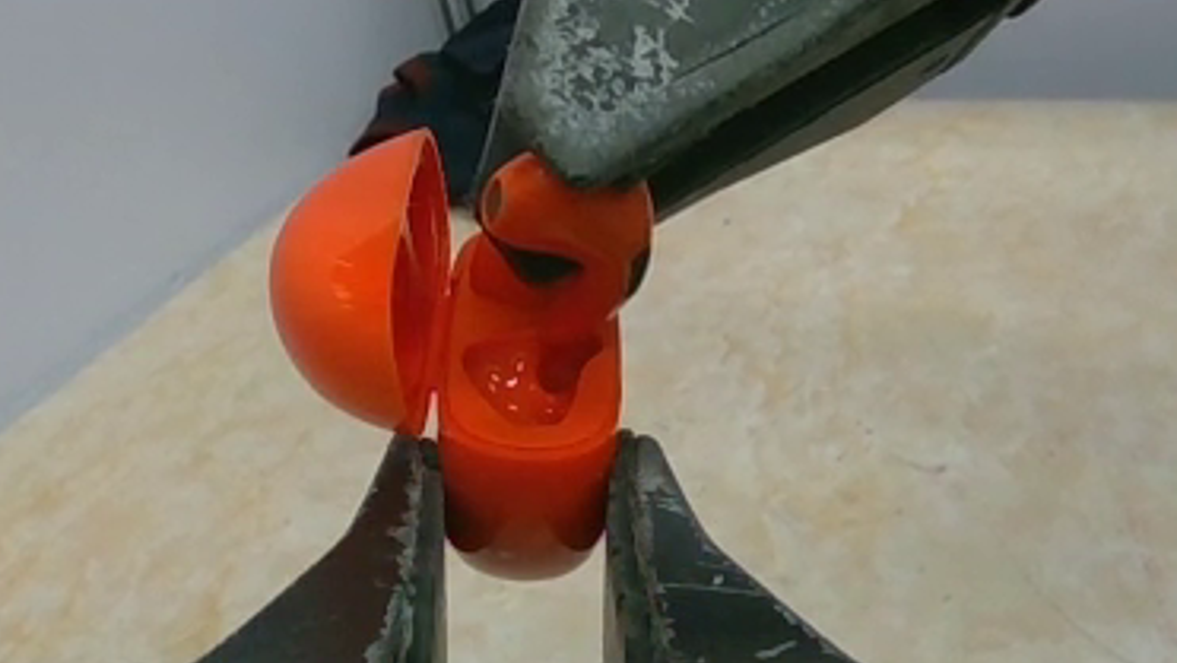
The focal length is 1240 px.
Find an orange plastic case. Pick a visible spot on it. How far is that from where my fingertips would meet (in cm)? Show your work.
Where the fingertips would meet: pixel (538, 470), depth ≈ 14.9 cm
Orange plastic case: pixel (502, 337), depth ≈ 13.3 cm
Forward = object depth - fingertip depth = 13.3 - 14.9 = -1.6 cm
Right of the fingertips ≈ -0.4 cm
Down from the fingertips ≈ -1.6 cm
Total distance = √(forward² + right² + down²) = √((-1.6)² + (-0.4)² + (-1.6)²) = 2.3 cm
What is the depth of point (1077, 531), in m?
0.471
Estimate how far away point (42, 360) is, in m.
0.767
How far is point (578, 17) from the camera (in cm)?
11.7
